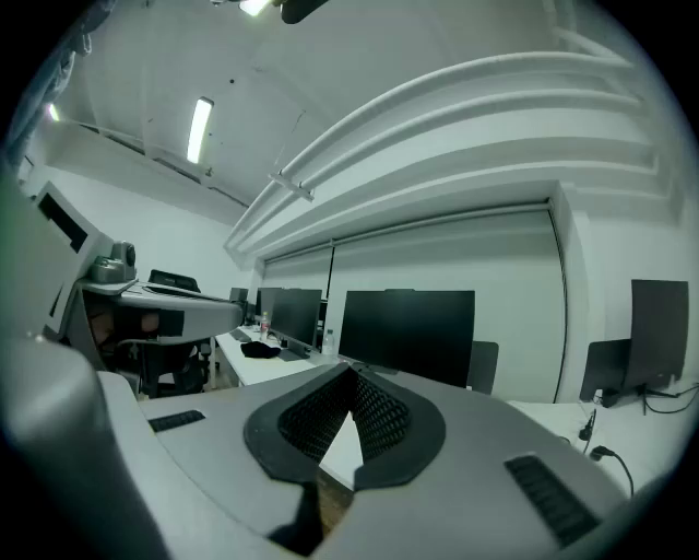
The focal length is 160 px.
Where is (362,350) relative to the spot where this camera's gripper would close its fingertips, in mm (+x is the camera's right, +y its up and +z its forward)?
(51, -232, 541)

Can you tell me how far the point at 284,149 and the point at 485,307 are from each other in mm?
2893

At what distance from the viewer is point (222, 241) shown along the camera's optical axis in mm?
2669

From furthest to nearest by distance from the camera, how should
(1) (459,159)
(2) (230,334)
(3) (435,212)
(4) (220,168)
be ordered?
(4) (220,168) → (2) (230,334) → (3) (435,212) → (1) (459,159)

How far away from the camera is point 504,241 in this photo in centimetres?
73.2

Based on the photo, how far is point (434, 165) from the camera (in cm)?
82.3

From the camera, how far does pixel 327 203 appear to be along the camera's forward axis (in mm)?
1359

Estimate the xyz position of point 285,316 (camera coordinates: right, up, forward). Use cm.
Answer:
(-43.1, -23.3, 102.8)

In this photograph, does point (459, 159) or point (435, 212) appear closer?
point (459, 159)

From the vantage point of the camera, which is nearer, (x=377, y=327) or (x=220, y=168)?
(x=377, y=327)

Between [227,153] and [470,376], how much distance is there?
3756mm

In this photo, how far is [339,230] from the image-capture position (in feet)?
4.658

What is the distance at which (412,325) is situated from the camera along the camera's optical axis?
1.789 ft

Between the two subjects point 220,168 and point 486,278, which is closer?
point 486,278

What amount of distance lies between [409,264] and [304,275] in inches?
48.14

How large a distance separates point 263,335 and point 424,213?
1.475m

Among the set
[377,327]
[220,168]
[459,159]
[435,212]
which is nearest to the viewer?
[377,327]

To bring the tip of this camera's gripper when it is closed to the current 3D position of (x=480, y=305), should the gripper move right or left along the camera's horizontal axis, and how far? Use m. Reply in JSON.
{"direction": "right", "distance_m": 0.715}

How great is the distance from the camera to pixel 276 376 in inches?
25.20

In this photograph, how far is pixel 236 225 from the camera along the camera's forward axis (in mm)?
1926

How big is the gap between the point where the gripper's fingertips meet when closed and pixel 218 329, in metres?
0.103

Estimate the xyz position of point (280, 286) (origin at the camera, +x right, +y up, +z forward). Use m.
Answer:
(-1.000, -0.069, 2.213)

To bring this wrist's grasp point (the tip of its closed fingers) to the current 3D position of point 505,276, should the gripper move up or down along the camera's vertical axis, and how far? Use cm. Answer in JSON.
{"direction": "up", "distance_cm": 8.0}

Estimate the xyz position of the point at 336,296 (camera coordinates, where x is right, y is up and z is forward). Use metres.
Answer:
(-0.128, -0.141, 1.459)

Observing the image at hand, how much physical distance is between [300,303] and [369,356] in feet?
1.702

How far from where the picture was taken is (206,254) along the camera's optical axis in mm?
2430

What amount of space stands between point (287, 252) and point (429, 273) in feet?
5.886
